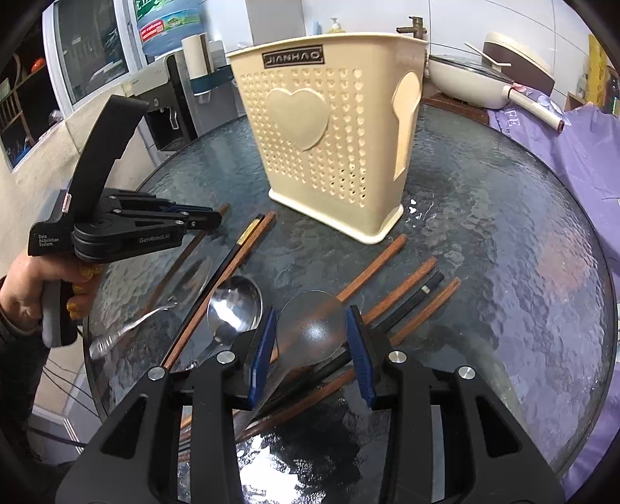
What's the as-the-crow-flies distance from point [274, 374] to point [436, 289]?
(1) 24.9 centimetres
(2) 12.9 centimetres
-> 2
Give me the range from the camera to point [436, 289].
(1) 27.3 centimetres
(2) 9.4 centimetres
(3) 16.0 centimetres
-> 3
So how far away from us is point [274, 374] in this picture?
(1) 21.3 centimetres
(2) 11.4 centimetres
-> 2
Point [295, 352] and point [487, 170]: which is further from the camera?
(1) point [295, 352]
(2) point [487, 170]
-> 2
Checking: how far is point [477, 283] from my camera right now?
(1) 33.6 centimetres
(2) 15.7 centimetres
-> 2
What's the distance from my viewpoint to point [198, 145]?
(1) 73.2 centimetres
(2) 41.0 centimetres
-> 2
